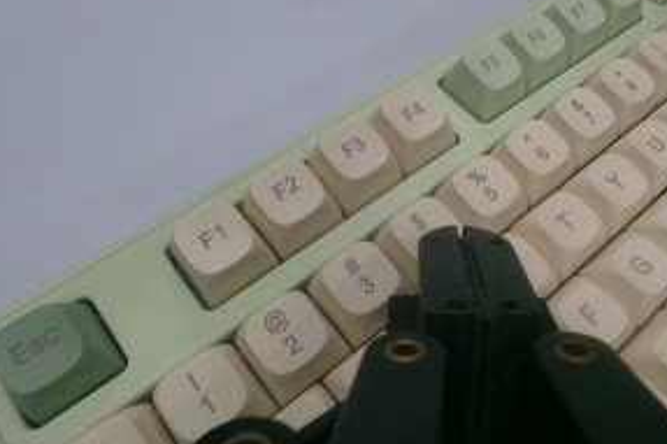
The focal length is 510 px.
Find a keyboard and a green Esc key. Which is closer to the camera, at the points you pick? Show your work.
Keyboard: at (654, 131), depth ~ 13.6 cm
Green Esc key: at (52, 352), depth ~ 9.5 cm
Compare the depths: 9.5 < 13.6
Answer: green Esc key
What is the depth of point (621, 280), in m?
0.114
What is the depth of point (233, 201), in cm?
12.2
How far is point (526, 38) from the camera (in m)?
0.144
